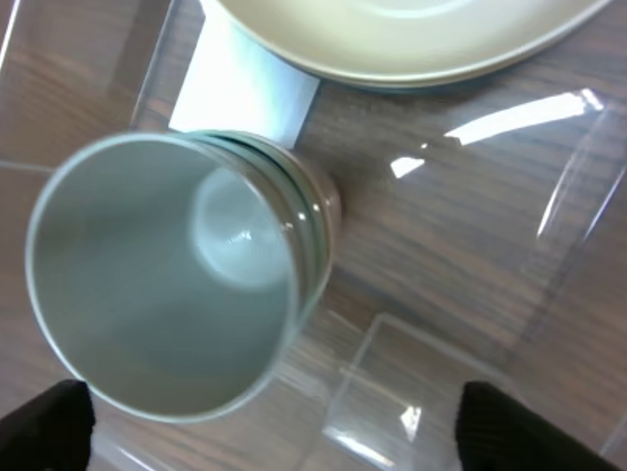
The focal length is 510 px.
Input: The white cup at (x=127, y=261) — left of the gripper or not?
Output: yes
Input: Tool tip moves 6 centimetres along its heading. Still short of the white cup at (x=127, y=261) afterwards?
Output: yes
